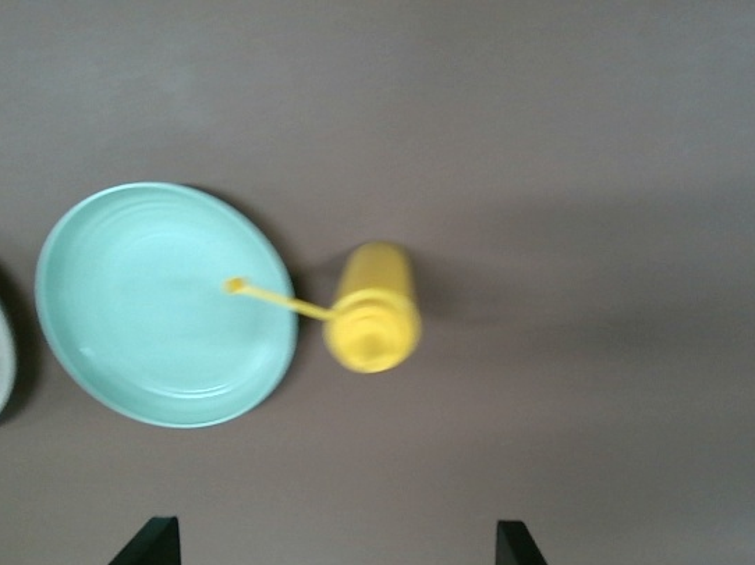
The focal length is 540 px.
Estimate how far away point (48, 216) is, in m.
0.417
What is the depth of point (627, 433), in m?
0.468
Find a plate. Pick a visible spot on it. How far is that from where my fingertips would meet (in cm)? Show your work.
Where the fingertips would meet: pixel (344, 532), depth: about 16.4 cm
Plate: pixel (173, 351), depth: about 44.8 cm
Ahead = object depth - fingertip depth = 44.8 - 16.4 = 28.4 cm
Right of the fingertips: about -16.1 cm
Down from the fingertips: about -4.7 cm
Straight-line distance = sqrt(ahead^2 + right^2 + down^2) = sqrt(28.4^2 + (-16.1)^2 + (-4.7)^2) = 33.0 cm
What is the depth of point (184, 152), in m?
0.397
